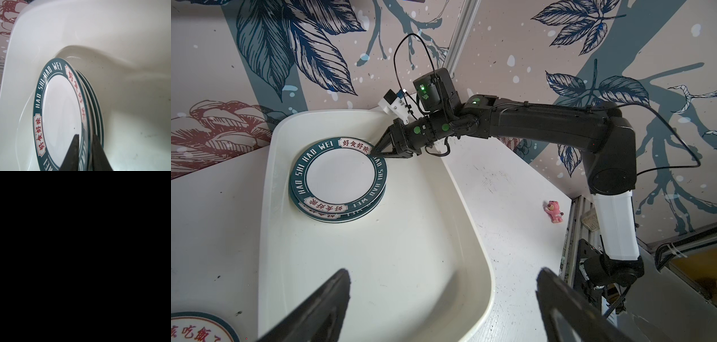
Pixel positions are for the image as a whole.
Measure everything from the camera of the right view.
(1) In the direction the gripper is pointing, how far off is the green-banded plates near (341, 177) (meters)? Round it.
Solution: About 0.31 meters
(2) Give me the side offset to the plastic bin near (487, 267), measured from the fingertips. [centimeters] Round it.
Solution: Right 9 centimeters
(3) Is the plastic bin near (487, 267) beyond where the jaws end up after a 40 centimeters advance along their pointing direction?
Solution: No
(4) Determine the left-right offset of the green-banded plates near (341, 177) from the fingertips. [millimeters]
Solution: Left 220 millimeters
